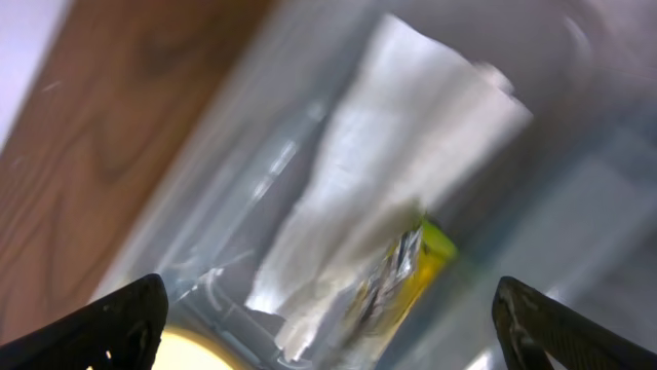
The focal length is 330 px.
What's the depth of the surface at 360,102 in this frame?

approx. 20.2 centimetres

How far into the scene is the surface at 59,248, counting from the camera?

approx. 27.5 centimetres

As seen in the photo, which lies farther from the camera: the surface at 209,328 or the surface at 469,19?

the surface at 209,328

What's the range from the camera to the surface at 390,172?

approx. 19.8 centimetres

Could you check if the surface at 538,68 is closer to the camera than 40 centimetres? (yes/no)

yes

